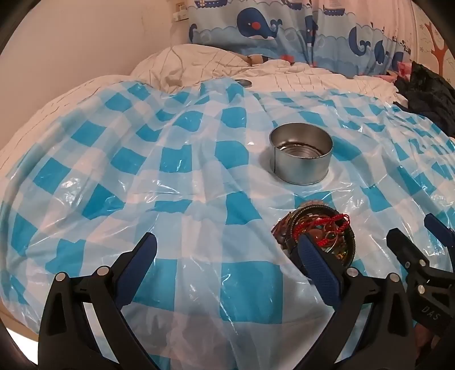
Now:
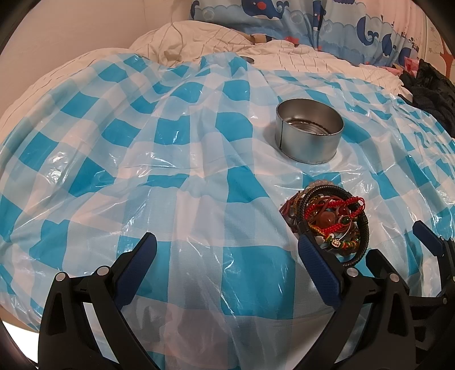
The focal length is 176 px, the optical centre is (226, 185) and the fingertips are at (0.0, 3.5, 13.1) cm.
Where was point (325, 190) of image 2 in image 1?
[314, 210]
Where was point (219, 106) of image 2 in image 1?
[218, 135]
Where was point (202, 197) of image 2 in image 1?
[203, 220]
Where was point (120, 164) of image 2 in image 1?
[129, 191]
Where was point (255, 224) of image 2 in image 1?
[249, 243]
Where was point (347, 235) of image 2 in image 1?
[335, 249]
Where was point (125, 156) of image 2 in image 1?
[133, 182]
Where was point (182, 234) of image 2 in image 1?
[187, 252]
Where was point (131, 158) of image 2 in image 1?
[139, 185]
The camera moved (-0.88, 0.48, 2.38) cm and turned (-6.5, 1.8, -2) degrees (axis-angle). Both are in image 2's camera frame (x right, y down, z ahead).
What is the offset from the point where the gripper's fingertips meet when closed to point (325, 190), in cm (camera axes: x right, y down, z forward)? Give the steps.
In image 1: (314, 210)
Lens distortion: too large to triangulate
Depth by eye ≈ 14.7 cm
Right of the camera ≈ 9.4 cm
Down from the camera ≈ 0.5 cm
Offset = (right, down, depth) - fingertips = (9.4, 0.5, 14.7) - (0.0, 3.5, 13.1) = (9.4, -3.0, 1.6) cm
Would the fingertips close on that exact spot? no
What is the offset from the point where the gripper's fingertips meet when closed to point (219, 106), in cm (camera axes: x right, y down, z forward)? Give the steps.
In image 1: (218, 135)
Lens distortion: small
Without the rotation = (218, 135) rotated by (6.5, -1.8, 2) degrees = (214, 112)
Parallax in y = 112 - 106 = 6 px, too small to triangulate
Depth by eye ≈ 25.8 cm
Right of the camera ≈ -1.0 cm
Down from the camera ≈ -12.4 cm
Offset = (right, down, depth) - fingertips = (-1.0, -12.4, 25.8) - (0.0, 3.5, 13.1) = (-1.0, -15.9, 12.7) cm
Would the fingertips close on that exact spot? no
